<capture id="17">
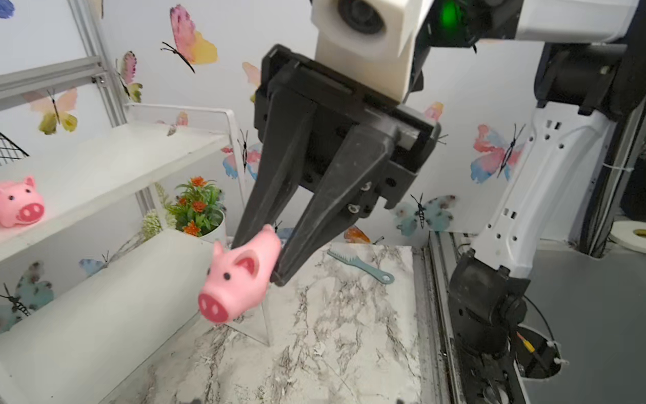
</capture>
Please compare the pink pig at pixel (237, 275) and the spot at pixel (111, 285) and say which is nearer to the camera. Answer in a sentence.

Of the pink pig at pixel (237, 275) and the spot at pixel (111, 285), the camera is closer to the pink pig at pixel (237, 275).

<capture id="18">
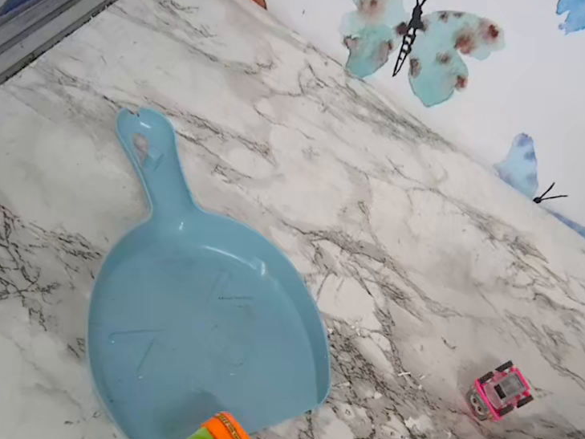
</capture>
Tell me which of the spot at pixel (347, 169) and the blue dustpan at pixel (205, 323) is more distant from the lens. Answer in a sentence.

Between the blue dustpan at pixel (205, 323) and the spot at pixel (347, 169), the one that lies farther from the camera is the spot at pixel (347, 169).

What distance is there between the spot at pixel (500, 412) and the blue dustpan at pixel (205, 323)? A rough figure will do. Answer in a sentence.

The segment joining the spot at pixel (500, 412) and the blue dustpan at pixel (205, 323) has a length of 20 cm.

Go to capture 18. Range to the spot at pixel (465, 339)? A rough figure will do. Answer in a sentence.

Looking through the camera, the spot at pixel (465, 339) is about 41 cm away.

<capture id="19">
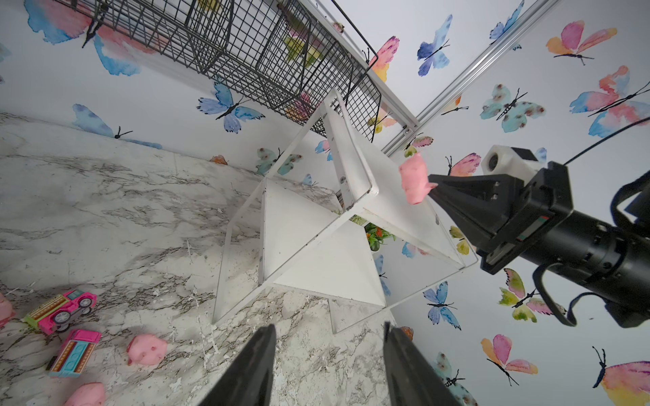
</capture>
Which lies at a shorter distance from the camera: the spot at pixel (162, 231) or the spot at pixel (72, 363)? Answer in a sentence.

Measured from the camera, the closer of the spot at pixel (162, 231) and the spot at pixel (72, 363) is the spot at pixel (72, 363).

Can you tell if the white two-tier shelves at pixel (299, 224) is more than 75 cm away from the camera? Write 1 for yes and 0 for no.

0

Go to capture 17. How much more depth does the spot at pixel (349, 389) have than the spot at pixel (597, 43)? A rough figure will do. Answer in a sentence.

The depth of the spot at pixel (349, 389) exceeds that of the spot at pixel (597, 43) by 12 cm.

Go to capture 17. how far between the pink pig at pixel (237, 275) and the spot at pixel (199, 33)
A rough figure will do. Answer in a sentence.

The segment joining the pink pig at pixel (237, 275) and the spot at pixel (199, 33) has a length of 69 cm.

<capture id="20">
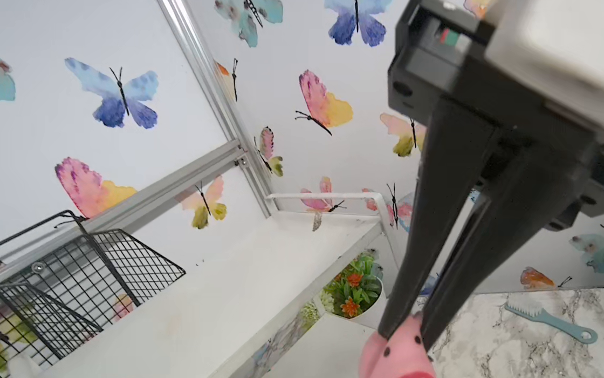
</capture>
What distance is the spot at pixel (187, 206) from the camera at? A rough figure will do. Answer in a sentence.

From where the picture was taken, the spot at pixel (187, 206) is about 74 cm away.

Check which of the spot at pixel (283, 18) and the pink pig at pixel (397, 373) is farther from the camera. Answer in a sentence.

Ranking the spot at pixel (283, 18) and the pink pig at pixel (397, 373) by depth, the farther comes out as the spot at pixel (283, 18).

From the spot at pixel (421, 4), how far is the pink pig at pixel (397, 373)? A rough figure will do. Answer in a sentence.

The actual distance between the spot at pixel (421, 4) and the pink pig at pixel (397, 373) is close to 10 cm.

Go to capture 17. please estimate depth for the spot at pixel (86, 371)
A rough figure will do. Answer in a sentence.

Looking through the camera, the spot at pixel (86, 371) is about 33 cm away.

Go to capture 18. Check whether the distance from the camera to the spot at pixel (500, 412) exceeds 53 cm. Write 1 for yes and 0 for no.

0

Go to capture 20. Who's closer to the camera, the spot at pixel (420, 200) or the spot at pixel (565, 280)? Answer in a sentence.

Between the spot at pixel (420, 200) and the spot at pixel (565, 280), the one more in the foreground is the spot at pixel (420, 200).

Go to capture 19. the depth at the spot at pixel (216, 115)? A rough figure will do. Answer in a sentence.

The spot at pixel (216, 115) has a depth from the camera of 50 cm.

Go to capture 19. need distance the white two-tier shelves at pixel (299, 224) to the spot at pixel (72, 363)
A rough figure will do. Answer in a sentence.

The estimated distance from the spot at pixel (72, 363) to the white two-tier shelves at pixel (299, 224) is 31 cm.

